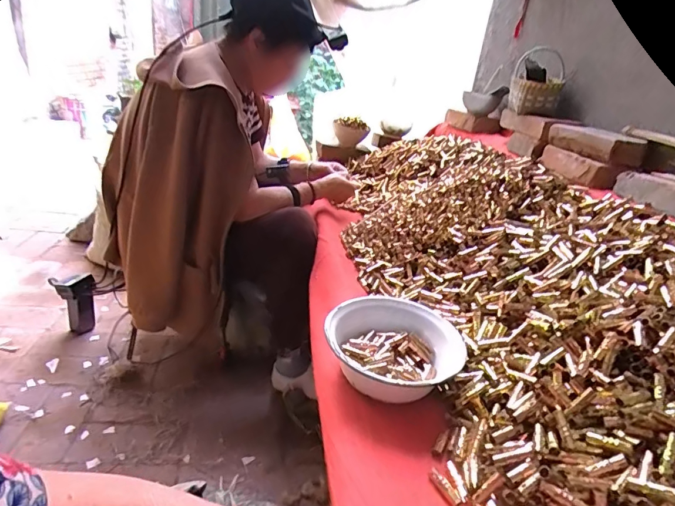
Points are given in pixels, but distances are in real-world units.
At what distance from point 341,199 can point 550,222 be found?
573 millimetres

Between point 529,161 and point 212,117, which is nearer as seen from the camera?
point 212,117

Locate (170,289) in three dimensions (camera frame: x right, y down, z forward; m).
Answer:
(-0.454, 0.098, 1.173)

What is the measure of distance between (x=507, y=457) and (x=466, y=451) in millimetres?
43

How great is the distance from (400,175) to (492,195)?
46.5 cm

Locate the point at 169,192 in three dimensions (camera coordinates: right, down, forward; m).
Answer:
(-0.401, -0.145, 1.033)

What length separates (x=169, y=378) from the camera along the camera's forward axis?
1112 millimetres

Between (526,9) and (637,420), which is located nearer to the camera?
(637,420)

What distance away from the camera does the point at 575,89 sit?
3.678ft

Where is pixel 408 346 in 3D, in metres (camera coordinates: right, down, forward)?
(0.098, 0.130, 0.598)

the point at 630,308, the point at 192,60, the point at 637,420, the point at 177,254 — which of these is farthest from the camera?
the point at 177,254

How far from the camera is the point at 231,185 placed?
99.2cm

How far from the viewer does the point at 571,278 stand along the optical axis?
648mm

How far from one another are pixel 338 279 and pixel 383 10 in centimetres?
124.2

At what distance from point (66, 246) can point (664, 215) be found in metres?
1.910

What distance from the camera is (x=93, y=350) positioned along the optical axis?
122.6 cm

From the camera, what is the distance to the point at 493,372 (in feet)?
1.793

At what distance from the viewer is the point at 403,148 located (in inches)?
56.16

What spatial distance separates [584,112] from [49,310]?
5.390 ft

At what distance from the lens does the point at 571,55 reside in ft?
3.644

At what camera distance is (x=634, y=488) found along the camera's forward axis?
394 millimetres

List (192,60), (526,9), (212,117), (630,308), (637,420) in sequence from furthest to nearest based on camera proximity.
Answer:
(526,9) → (192,60) → (212,117) → (630,308) → (637,420)
